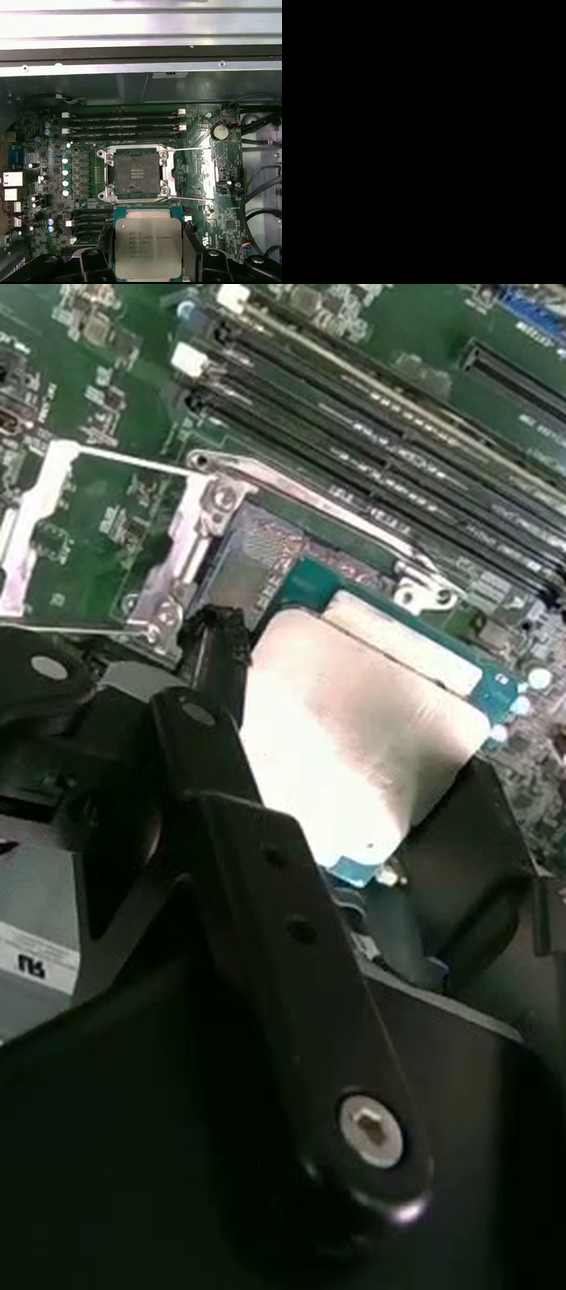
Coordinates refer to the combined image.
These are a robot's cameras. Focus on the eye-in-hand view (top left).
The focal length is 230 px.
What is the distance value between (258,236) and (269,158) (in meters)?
0.110

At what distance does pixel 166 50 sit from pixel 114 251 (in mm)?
140

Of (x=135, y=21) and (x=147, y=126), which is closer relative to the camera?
(x=147, y=126)

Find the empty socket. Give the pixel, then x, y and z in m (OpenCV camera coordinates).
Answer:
(136,171), at (-0.006, 0.040, 0.305)

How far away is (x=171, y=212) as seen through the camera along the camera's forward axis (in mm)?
158

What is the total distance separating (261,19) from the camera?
1.138 ft

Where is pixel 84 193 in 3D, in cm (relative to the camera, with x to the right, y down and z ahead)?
(-7.3, 6.8, 29.6)

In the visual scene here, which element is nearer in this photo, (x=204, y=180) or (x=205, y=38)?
(x=204, y=180)

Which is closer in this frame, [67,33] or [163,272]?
[163,272]

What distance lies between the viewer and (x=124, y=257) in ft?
0.485

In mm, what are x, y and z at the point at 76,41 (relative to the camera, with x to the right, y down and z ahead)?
(-92, -143, 331)

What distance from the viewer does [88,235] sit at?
0.971ft

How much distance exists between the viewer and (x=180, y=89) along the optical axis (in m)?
0.251

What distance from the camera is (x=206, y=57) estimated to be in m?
0.166

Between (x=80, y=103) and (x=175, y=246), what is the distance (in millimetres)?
215

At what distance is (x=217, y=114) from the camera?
0.319m

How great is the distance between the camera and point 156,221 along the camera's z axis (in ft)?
0.492

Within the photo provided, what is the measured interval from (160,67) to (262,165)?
9.76 inches

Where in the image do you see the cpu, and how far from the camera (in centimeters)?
(148, 253), 14.8 centimeters
